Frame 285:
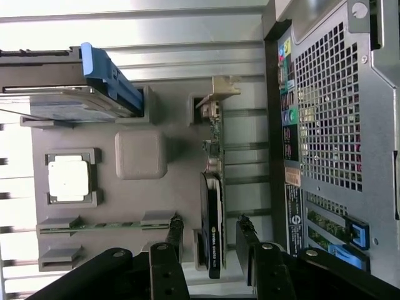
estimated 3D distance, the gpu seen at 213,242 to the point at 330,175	10.9 centimetres
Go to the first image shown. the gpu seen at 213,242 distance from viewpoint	21.1 centimetres
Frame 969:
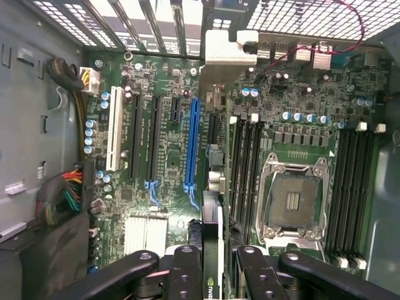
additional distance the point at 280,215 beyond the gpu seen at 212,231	14.3 centimetres
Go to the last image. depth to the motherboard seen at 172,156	26.6 centimetres
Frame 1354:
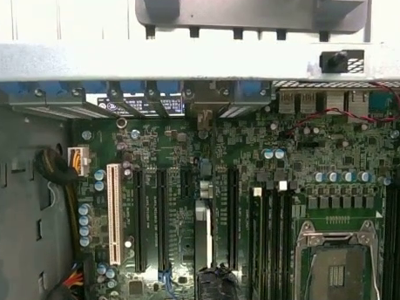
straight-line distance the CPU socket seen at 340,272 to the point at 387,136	13.0 centimetres
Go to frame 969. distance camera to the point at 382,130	25.0 centimetres
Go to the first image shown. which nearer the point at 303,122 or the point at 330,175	the point at 330,175
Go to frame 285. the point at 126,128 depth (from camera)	27.9 centimetres
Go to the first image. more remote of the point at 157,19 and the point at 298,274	the point at 157,19
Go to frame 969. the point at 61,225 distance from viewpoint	20.0 centimetres
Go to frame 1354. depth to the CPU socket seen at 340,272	30.4 centimetres
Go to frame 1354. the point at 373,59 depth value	15.3 centimetres
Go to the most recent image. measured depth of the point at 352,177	30.3 centimetres
